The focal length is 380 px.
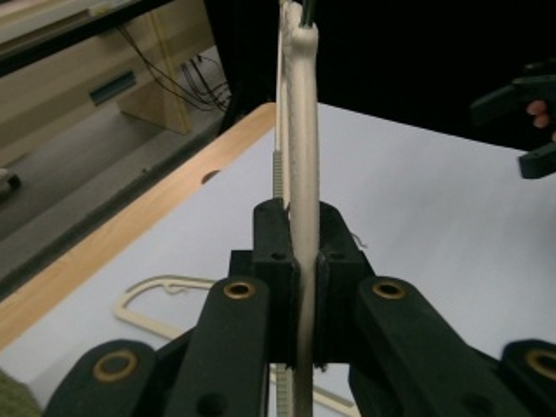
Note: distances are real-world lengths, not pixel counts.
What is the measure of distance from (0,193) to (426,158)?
6.137ft

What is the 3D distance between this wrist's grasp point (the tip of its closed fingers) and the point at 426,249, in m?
0.380

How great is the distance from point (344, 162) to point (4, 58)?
88.9cm

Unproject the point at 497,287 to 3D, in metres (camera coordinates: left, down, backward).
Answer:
(-0.228, 0.082, -0.405)

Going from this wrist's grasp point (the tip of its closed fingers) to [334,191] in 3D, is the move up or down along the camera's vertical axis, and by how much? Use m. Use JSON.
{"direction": "up", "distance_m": 0.031}

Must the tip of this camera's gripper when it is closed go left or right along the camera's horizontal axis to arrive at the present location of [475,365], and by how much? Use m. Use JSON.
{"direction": "right", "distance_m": 0.025}

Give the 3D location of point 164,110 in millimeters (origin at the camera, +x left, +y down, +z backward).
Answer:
(567, -489, -1840)

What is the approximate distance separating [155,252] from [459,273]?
366 mm

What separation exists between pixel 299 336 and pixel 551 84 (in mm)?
376

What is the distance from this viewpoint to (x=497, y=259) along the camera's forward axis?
1.407ft

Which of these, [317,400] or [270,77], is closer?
[317,400]

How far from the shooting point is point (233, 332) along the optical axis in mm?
60

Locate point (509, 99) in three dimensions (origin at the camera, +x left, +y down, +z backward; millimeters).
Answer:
(-217, -102, -366)

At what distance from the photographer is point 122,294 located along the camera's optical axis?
440 millimetres

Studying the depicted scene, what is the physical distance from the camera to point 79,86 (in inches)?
53.93

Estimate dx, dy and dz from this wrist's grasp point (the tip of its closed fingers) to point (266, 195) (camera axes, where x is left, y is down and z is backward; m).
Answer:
(0.019, -0.026, -0.432)

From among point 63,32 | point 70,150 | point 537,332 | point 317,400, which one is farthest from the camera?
point 70,150

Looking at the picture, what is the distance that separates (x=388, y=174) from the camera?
0.551 m

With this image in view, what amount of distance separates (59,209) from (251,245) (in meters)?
1.384

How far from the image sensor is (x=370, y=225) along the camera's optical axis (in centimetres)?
48.6

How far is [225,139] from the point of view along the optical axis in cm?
70.1

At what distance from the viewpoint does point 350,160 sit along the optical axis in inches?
23.02

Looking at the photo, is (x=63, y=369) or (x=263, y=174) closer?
(x=63, y=369)

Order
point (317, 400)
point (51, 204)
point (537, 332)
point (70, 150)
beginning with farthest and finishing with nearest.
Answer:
point (70, 150), point (51, 204), point (537, 332), point (317, 400)

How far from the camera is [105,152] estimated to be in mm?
1819

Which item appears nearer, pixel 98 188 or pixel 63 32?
pixel 63 32

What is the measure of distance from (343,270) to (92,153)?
78.77 inches
